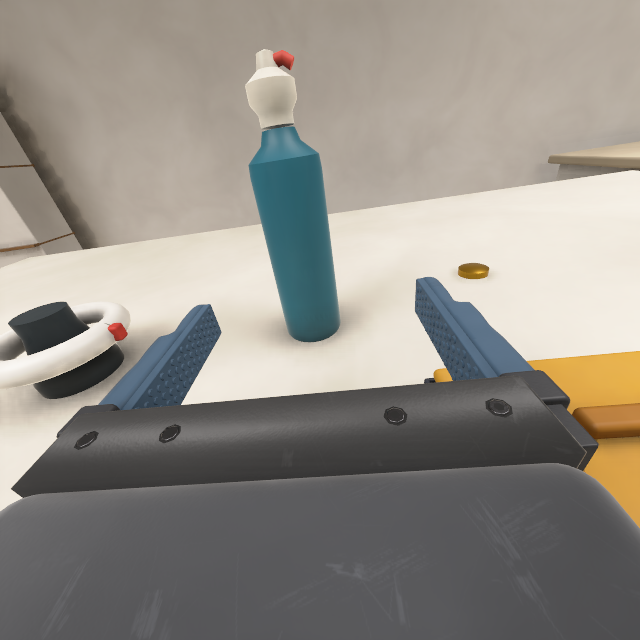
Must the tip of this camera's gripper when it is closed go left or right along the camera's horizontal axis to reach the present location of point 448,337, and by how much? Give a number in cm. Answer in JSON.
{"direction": "right", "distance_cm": 5.3}

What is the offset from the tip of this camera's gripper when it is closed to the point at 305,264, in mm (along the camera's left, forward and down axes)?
(9, 87, -41)

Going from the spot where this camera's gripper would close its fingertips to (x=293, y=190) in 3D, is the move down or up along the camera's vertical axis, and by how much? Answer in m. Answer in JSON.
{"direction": "up", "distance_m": 0.091}

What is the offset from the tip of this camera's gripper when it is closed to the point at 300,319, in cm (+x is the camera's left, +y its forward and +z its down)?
(1.5, 11.8, 0.7)

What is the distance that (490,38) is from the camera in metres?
1.354

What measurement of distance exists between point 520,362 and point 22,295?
840 mm

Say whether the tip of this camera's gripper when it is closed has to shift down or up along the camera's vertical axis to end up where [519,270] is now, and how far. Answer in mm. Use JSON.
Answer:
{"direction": "up", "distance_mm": 57}

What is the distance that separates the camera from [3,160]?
141.6 cm

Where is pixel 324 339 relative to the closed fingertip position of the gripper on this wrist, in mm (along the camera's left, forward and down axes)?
(-9, 134, 27)

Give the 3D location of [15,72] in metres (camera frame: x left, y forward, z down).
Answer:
(1.618, 1.460, -1.315)

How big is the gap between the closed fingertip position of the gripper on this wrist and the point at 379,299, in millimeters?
206

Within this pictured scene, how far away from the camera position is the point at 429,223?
0.599 m

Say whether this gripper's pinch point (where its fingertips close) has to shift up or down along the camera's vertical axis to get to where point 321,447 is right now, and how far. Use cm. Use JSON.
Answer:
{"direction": "down", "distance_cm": 3.2}

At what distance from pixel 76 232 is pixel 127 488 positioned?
2554 millimetres

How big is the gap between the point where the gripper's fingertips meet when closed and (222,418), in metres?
0.095

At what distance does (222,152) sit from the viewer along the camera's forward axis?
1.632 metres

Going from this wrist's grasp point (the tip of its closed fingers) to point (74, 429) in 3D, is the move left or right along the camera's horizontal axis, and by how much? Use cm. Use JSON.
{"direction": "left", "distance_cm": 5.6}

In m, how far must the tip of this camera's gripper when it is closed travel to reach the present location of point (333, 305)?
0.124

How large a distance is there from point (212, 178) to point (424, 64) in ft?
4.306

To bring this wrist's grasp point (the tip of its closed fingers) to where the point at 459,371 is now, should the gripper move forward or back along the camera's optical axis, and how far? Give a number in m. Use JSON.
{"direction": "back", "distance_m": 0.055}
